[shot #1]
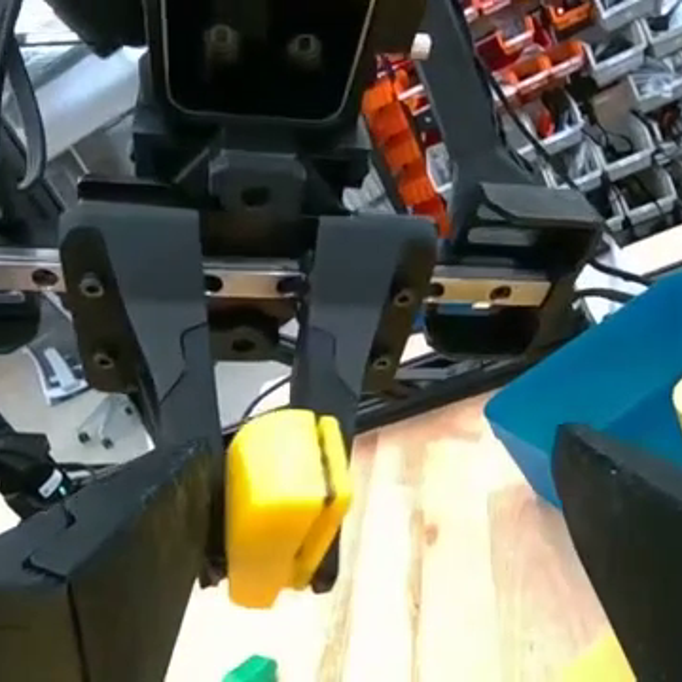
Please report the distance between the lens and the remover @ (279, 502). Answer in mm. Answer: I'd say 94mm.
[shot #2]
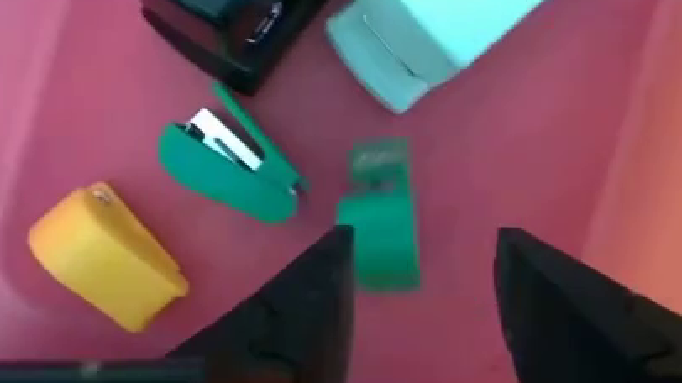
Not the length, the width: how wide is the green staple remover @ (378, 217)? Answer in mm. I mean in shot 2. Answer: The green staple remover @ (378, 217): about 18mm.
